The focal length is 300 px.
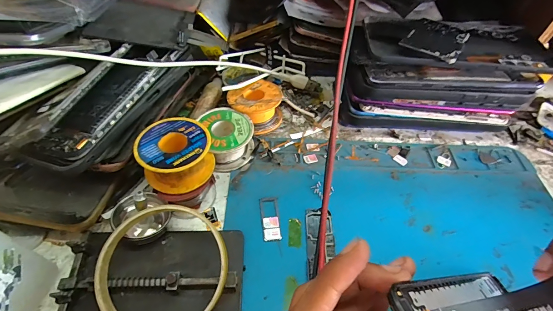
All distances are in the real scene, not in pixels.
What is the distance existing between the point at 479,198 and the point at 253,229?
206mm

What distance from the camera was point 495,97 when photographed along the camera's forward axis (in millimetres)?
264

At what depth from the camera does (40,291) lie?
195 millimetres

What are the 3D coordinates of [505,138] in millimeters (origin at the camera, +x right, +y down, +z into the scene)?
(249, -18, 320)

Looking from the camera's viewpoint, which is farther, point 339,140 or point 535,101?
point 535,101

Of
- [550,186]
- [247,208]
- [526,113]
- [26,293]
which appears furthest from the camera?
[526,113]

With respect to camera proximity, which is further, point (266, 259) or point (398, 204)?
point (398, 204)

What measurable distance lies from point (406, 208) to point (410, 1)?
0.750ft

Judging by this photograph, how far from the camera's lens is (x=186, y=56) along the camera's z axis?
29.3 centimetres

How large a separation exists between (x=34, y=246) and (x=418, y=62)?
333 millimetres

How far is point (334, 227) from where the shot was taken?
0.241 meters

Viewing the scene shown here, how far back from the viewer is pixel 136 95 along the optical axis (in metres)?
0.244

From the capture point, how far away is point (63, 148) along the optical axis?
211 mm

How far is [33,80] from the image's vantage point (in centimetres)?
22.7

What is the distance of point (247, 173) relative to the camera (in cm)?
26.9

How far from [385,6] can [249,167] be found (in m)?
0.236

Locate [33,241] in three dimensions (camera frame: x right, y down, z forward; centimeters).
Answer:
(-18.0, 6.4, 22.3)

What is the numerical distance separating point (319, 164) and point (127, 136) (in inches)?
6.66

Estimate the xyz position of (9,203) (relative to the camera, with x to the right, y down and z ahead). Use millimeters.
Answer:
(-188, 34, 212)

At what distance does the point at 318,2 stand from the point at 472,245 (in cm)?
30.6

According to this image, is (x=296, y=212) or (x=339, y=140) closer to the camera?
(x=296, y=212)

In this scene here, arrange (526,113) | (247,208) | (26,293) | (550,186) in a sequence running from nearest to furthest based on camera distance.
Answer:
(26,293) → (247,208) → (550,186) → (526,113)
